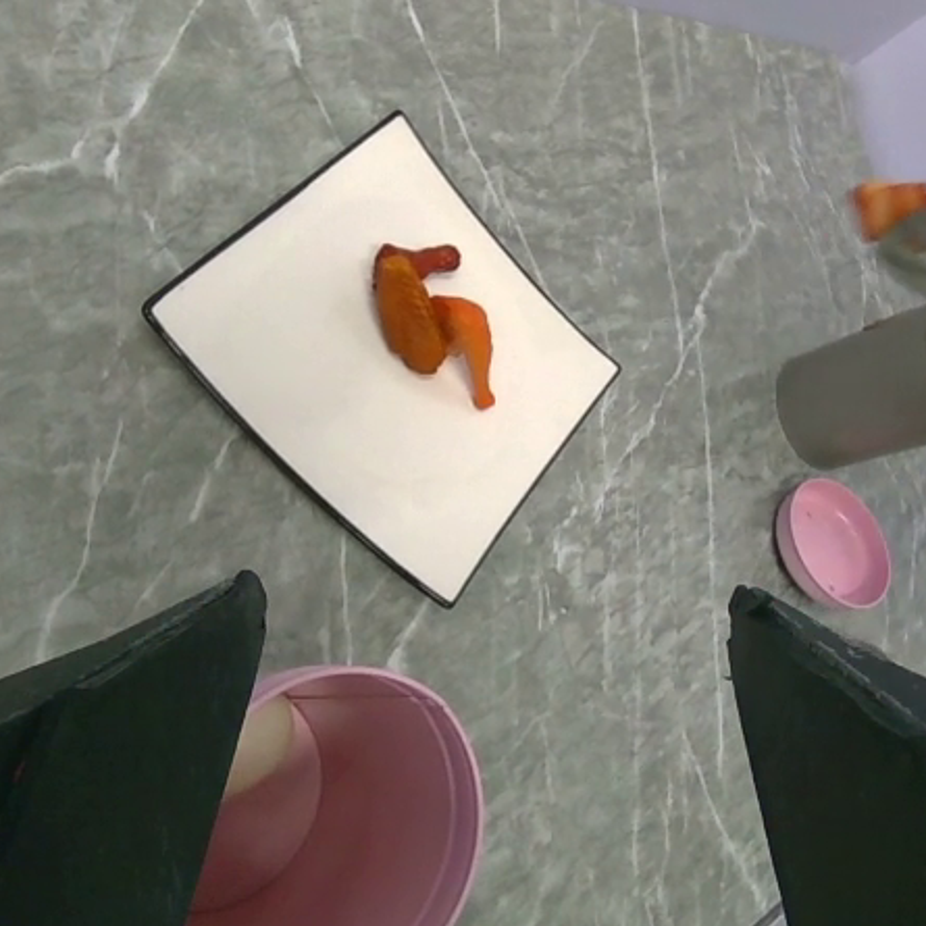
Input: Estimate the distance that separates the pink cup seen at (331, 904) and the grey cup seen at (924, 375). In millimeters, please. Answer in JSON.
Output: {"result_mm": 521}
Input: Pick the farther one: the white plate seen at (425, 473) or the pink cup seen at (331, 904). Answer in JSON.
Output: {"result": "white plate"}
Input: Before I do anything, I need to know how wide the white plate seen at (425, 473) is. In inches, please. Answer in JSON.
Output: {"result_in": 8.4}
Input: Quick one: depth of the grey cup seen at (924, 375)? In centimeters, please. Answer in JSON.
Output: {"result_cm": 59.1}
